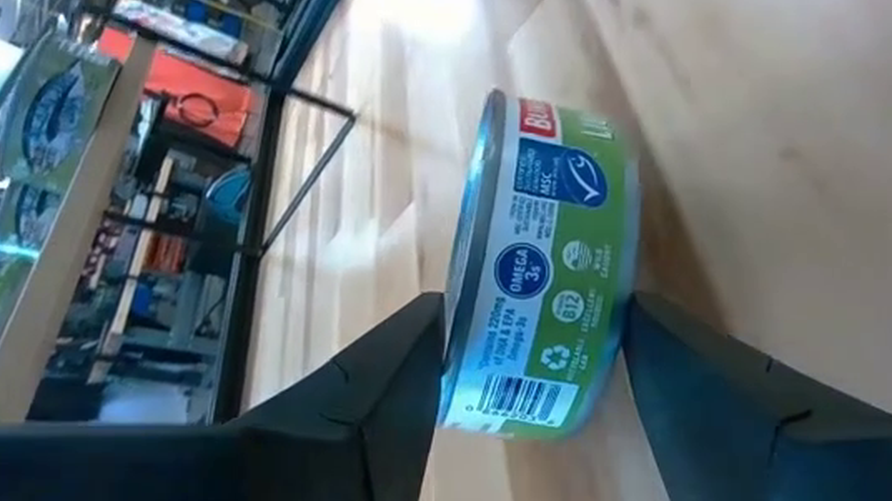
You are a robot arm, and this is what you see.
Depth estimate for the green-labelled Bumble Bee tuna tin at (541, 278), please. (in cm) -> 10.1 cm
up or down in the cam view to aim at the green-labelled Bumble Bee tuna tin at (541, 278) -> up
